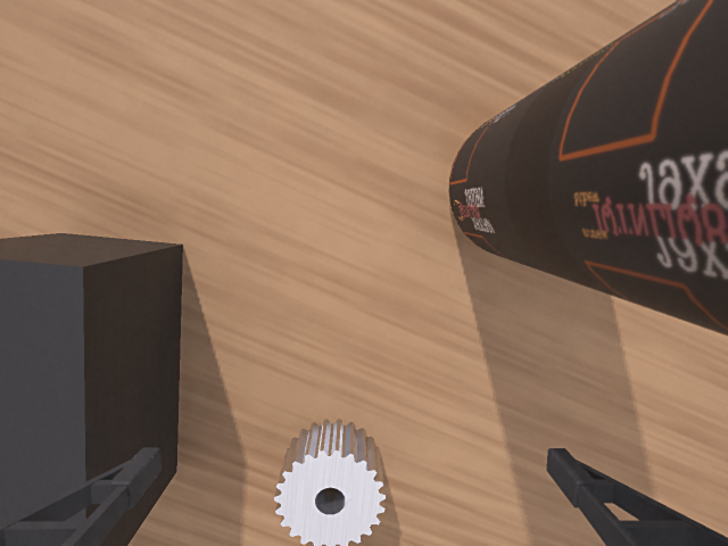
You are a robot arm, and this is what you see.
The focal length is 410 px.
Input: is the surface at (x=648, y=489) further away than 300 mm from cam
(Y/N)
Output: N
Input: Estimate the distance from the camera to the can @ (x=617, y=170).
Output: 54 mm
Input: What depth would a depth sensor at the camera report for the surface at (x=84, y=314)?
Output: 101 mm
Input: How far is the block @ (x=87, y=366) from me, looking through this camera?
Output: 104 mm
Input: distance from camera to the gear @ (x=331, y=468)?
Output: 148 mm
